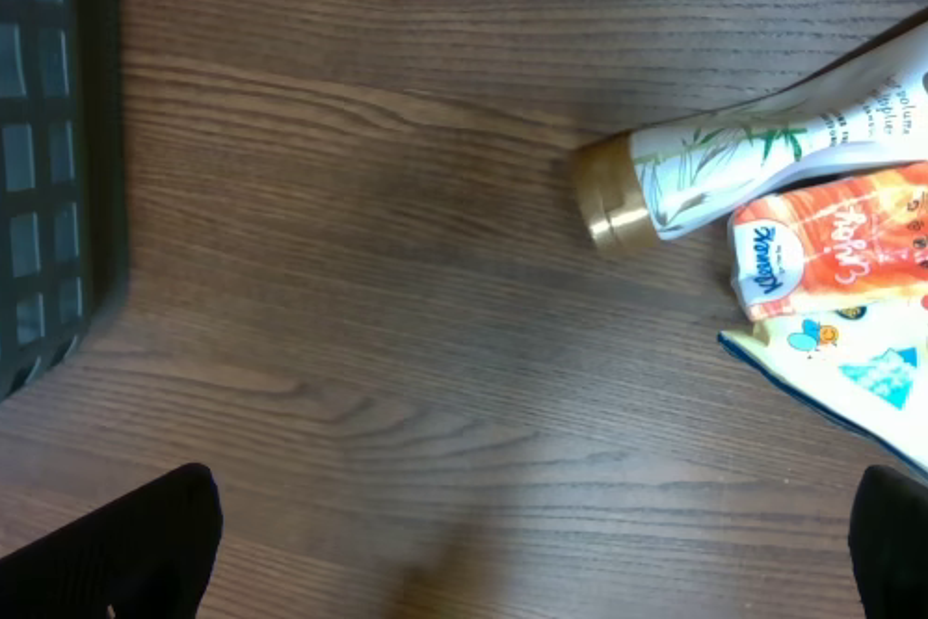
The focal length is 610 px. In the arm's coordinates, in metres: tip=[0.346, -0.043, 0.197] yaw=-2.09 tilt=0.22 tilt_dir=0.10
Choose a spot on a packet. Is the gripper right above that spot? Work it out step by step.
Packet: pixel (843, 246)
Spot straight below the gripper: (577, 240)
Offset right in the image ~ 0.104 m
Offset up in the image ~ 0.011 m
Image right, in the arm's axes = (cos(yaw), sin(yaw)) = (cos(-2.09), sin(-2.09)) = (-0.496, -0.868)
Image up, in the arm's axes = (-sin(yaw), cos(yaw)) = (0.868, -0.496)
Move = offset right * image right + offset up * image up = 0.104 * (-0.496, -0.868) + 0.011 * (0.868, -0.496) = (-0.042, -0.096) m
Goal = tip + move = (0.346, -0.043) + (-0.042, -0.096) = (0.304, -0.139) m
Distance to move = sqrt((-0.042)**2 + (-0.096)**2) = 0.105 m
Lined up (within 0.02 m)? 0.105 >= 0.02, so no
